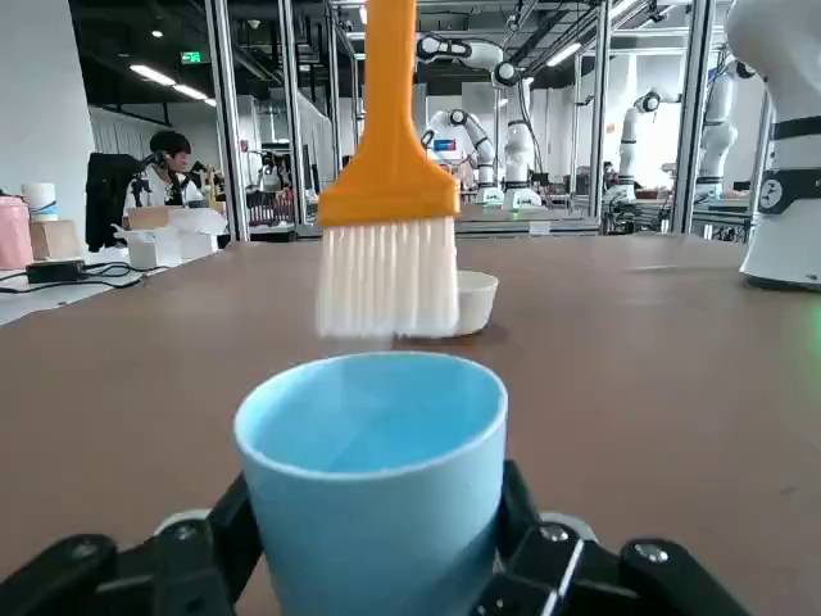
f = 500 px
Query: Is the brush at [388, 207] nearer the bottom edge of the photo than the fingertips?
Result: No.
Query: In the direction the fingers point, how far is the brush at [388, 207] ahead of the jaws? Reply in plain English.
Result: The fingertips would come level with the brush at [388, 207] after a forward move of 25 mm.
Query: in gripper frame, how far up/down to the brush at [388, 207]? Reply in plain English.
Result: The up/down offset of the brush at [388, 207] from the tool axis, in the gripper's own frame, is 85 mm up.
